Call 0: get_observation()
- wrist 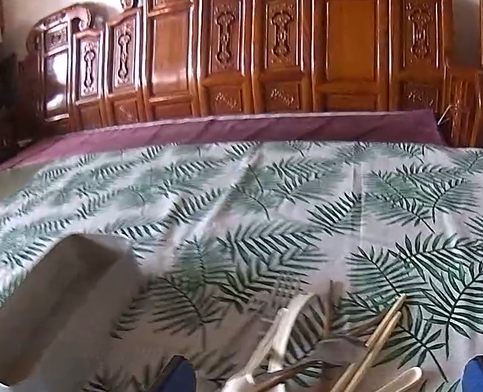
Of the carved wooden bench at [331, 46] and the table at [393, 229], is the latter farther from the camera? No.
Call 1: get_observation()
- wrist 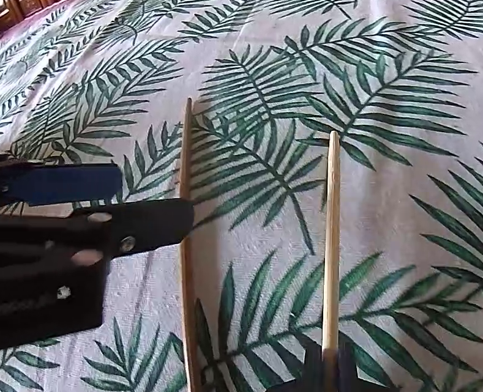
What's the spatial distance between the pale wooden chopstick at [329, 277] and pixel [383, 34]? ~0.20 m.
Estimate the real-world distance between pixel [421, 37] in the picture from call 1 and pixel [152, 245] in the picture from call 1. ~0.23 m.
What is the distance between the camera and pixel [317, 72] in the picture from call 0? ~1.27 m.
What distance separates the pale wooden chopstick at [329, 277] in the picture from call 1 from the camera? ~0.13 m.
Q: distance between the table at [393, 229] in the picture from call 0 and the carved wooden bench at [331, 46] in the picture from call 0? ~1.00 m.
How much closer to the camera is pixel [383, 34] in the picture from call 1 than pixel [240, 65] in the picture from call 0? 1.12 m.
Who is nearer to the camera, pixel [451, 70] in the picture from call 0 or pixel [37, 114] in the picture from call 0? Pixel [451, 70] in the picture from call 0.
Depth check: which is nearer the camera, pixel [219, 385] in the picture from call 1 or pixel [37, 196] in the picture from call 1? Pixel [219, 385] in the picture from call 1.
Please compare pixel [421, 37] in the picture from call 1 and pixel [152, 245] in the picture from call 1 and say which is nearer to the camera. Pixel [152, 245] in the picture from call 1.
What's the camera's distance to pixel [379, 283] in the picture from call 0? ~0.34 m.
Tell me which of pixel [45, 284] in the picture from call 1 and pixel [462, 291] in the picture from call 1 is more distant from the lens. Pixel [462, 291] in the picture from call 1.
